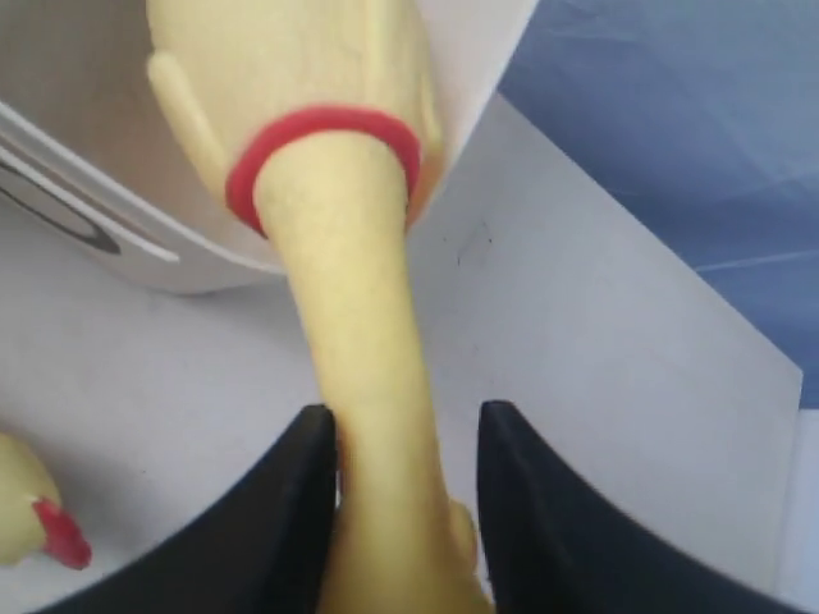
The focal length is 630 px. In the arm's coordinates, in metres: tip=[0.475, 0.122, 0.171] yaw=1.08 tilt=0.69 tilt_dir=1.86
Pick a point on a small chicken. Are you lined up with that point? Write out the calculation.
Small chicken: at (35, 523)
Going straight down, the gripper lands at: (405, 447)
Gap right in the picture ≈ -0.055 m
Gap up in the picture ≈ -0.040 m
Picture right, in the arm's axes = (cos(yaw), sin(yaw)) = (cos(1.08), sin(1.08)) = (0.471, 0.882)
Picture up, in the arm's axes = (-sin(yaw), cos(yaw)) = (-0.882, 0.471)
Move = gap right × picture right + gap up × picture up = -0.055 × (0.471, 0.882) + (-0.040) × (-0.882, 0.471) = (0.009, -0.067) m
Target = tip + move = (0.475, 0.122) + (0.009, -0.067) = (0.484, 0.055) m
Length of the move = √(0.009² + (-0.067)²) = 0.068 m
Lined up (within 0.02 m)? 0.068 ≥ 0.02, so no
